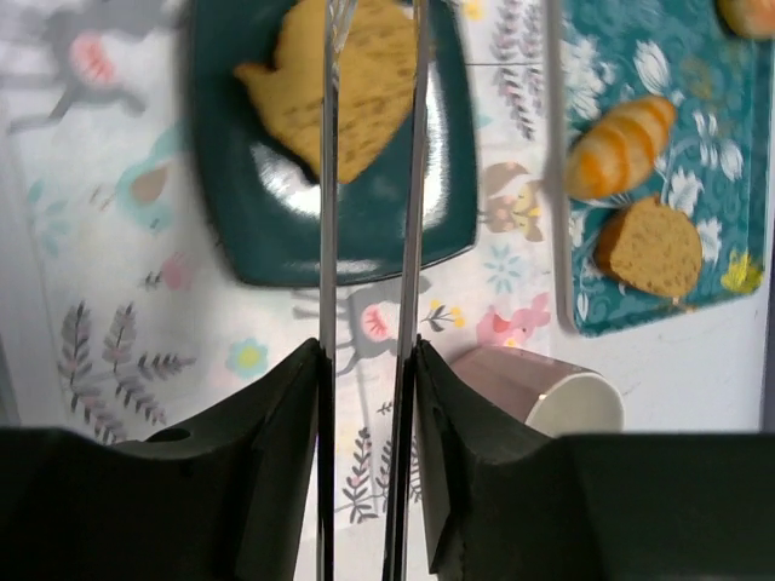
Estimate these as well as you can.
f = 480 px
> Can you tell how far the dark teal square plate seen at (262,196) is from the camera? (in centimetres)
~28.1 cm
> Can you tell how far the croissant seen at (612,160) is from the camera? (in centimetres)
~35.3 cm
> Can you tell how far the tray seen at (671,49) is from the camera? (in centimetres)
~41.7 cm
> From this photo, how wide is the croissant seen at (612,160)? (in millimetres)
~58 mm
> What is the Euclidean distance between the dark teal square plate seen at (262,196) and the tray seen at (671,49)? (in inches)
~15.3 in
